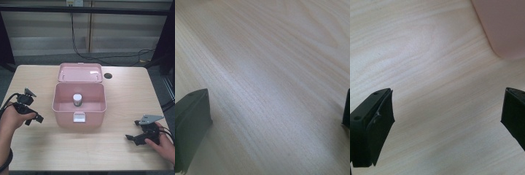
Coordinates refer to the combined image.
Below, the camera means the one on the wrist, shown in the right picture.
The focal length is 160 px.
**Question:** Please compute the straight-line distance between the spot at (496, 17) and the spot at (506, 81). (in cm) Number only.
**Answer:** 7.2

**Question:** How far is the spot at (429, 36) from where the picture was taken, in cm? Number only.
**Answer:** 16.8

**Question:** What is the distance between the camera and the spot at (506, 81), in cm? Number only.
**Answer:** 18.4

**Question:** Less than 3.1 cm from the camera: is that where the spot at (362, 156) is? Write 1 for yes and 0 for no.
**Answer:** 0

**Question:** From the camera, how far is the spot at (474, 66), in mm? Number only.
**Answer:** 177

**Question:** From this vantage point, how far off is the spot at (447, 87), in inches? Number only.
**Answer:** 6.8

